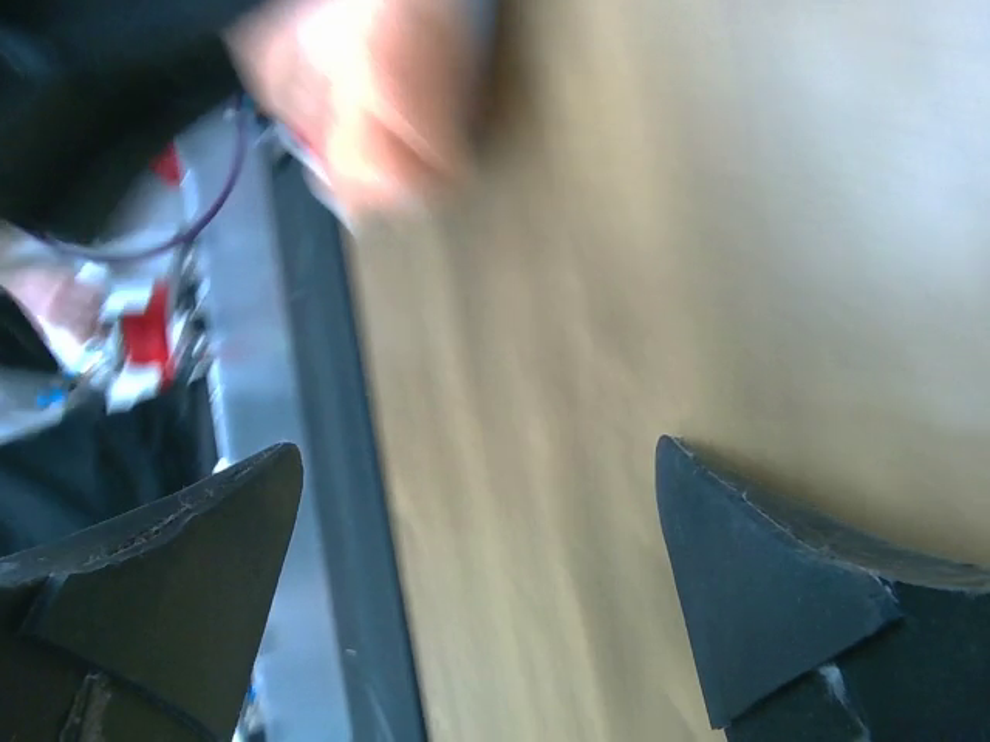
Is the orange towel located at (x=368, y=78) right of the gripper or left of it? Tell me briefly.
Easy: left.
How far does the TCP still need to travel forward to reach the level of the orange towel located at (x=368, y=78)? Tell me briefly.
Approximately 7.2 centimeters.
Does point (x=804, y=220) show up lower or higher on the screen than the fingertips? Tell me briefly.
In the 2D image, point (x=804, y=220) appears higher than the fingertips.
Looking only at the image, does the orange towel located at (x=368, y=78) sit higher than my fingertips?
Yes.
